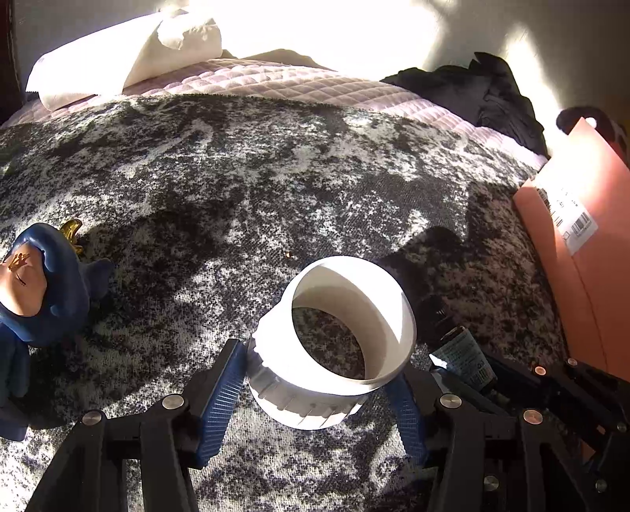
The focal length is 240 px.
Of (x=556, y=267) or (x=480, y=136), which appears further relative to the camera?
(x=480, y=136)

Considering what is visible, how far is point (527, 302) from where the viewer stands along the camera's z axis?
0.18 m

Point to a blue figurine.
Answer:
(43, 291)

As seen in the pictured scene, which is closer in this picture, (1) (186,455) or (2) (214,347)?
(1) (186,455)

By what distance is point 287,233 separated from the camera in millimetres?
157

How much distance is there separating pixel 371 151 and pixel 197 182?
142 millimetres

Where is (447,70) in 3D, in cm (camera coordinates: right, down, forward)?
(24.3, -35.6, 38.9)

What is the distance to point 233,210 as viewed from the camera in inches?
6.14

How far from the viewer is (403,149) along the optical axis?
0.781ft

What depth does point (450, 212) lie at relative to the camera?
204 mm

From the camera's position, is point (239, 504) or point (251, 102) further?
point (251, 102)

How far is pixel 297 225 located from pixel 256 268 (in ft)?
0.12

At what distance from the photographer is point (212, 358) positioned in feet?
0.37

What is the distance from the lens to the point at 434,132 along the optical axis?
0.28m

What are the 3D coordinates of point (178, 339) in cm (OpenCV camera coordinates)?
(-6.0, 3.3, 11.3)

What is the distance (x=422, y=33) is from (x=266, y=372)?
548 millimetres

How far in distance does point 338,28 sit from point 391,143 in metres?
0.30

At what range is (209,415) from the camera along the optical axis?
0.237 ft

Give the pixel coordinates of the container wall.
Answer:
(583,244)

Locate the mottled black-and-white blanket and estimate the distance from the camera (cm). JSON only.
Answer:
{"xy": [237, 177], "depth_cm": 17.0}

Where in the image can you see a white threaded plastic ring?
(275, 354)
